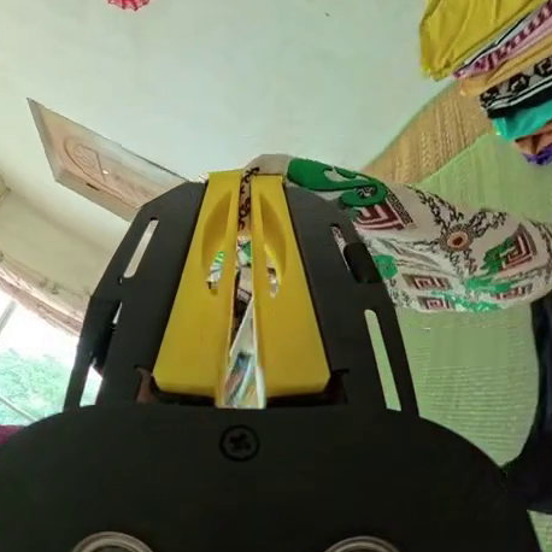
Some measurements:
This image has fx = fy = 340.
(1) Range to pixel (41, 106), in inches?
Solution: 62.7
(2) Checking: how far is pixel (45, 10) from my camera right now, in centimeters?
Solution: 91.4
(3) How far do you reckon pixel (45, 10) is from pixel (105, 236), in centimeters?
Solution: 244.0
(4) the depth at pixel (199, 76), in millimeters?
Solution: 1111
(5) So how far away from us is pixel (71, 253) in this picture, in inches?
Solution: 130.1
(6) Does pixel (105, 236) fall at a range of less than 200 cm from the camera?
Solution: No.
